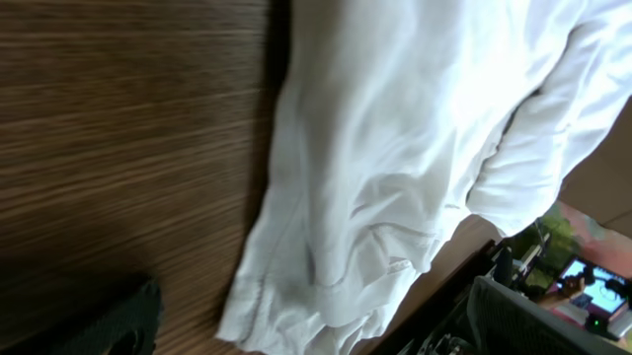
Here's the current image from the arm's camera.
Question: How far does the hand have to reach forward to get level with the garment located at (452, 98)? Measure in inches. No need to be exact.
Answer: 2 inches

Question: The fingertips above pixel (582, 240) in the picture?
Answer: no

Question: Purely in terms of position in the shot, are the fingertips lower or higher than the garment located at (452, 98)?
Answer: lower

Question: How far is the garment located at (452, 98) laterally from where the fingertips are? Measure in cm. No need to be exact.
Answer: 5 centimeters to the right

